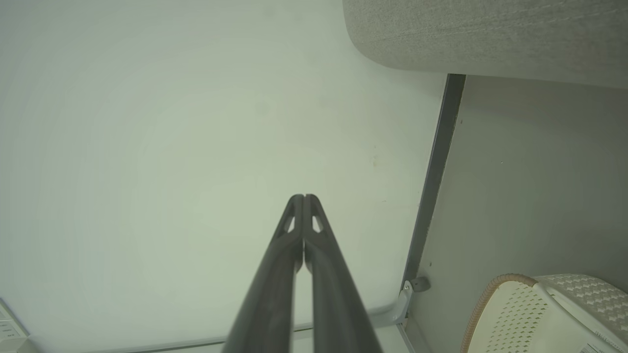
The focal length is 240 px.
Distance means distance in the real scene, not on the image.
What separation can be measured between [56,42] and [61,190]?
1.003ft

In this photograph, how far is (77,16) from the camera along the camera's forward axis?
376mm

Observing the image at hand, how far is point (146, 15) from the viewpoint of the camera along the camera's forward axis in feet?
1.32

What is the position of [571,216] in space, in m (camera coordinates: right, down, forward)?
(0.431, 0.038, 0.376)

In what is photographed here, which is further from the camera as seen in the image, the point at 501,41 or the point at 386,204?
the point at 386,204

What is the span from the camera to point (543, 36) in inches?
5.10

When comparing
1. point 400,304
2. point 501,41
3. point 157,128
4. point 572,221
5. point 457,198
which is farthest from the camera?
point 400,304

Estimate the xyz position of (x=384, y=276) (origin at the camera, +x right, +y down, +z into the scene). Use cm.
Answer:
(25.5, 30.1, 86.2)

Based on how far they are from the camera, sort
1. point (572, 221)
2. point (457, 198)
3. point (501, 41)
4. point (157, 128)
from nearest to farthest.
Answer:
point (501, 41) → point (572, 221) → point (157, 128) → point (457, 198)

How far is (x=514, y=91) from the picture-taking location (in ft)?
1.48

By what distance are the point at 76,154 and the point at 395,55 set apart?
63.9cm

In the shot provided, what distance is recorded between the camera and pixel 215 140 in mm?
535

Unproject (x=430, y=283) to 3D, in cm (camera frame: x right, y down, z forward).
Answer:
(39.3, 30.4, 79.7)

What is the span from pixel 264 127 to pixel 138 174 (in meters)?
0.31

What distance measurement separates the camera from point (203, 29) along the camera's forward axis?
43.2 cm

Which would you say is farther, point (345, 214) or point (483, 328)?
point (345, 214)

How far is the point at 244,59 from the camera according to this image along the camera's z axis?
0.47m

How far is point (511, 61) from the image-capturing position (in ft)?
0.57

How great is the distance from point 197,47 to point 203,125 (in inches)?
5.86

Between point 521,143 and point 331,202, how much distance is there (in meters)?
0.43

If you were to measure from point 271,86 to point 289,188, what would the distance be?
0.25 meters

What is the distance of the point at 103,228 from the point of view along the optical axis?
1.864 feet

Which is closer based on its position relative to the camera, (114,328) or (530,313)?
(530,313)
